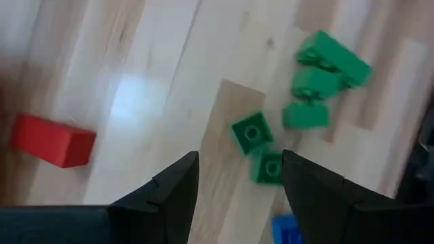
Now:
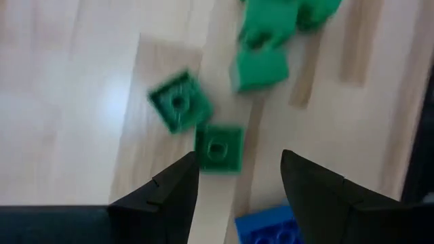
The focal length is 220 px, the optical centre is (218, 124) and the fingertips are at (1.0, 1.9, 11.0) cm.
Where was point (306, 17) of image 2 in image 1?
[343, 82]
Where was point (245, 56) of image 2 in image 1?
[300, 105]
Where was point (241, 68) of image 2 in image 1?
[295, 113]
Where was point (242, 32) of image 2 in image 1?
[299, 88]
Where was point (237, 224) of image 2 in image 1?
[273, 222]
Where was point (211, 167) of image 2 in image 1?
[268, 181]
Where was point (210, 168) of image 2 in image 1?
[267, 182]
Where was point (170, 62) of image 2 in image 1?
[242, 100]
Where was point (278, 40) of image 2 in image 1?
[324, 98]
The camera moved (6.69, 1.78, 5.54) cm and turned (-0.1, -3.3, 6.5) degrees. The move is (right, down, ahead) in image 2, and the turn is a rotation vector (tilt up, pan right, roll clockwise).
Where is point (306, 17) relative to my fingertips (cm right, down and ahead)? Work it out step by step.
In image 1: (343, 82)
Lens distortion: small
Corrected for the turn = (343, 82) rotated by (0.1, 3.3, -6.5) degrees = (355, 65)
Parallax in x = 355 - 306 = 49 px
Pixels from centre = 355 - 218 = 137 px
Depth = (focal length × move right - pixels from centre × move ahead) / parallax = (220 × 6.69 - 137 × 5.54) / 49 = (1471.8 - 758.98) / 49 = 712.82 / 49 = 14.5 cm
Right of the camera = (x - centre x) × depth / focal length = (306 - 218) × 14.5 / 220 = 5.8 cm
Down from the camera = (y - centre y) × depth / focal length = (17 - 124) × 14.5 / 220 = -7.1 cm
From the fingertips = (right, down, depth) - fingertips = (5.8, -7.1, 14.5) - (1.0, 1.9, 11.0) = (4.8, -9.0, 3.5) cm
Between the fingers? no
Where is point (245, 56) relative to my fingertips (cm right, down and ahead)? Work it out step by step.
In image 1: (300, 105)
Lens distortion: small
Corrected for the turn = (300, 105) rotated by (0.1, 3.3, -6.5) degrees = (312, 94)
Parallax in x = 312 - 245 = 67 px
Pixels from centre = 312 - 218 = 94 px
Depth = (focal length × move right - pixels from centre × move ahead) / parallax = (220 × 6.69 - 94 × 5.54) / 67 = (1471.8 - 520.76) / 67 = 951.04 / 67 = 14.2 cm
Right of the camera = (x - centre x) × depth / focal length = (245 - 218) × 14.2 / 220 = 1.7 cm
Down from the camera = (y - centre y) × depth / focal length = (56 - 124) × 14.2 / 220 = -4.4 cm
From the fingertips = (right, down, depth) - fingertips = (1.7, -4.4, 14.2) - (1.0, 1.9, 11.0) = (0.7, -6.3, 3.2) cm
Between the fingers? no
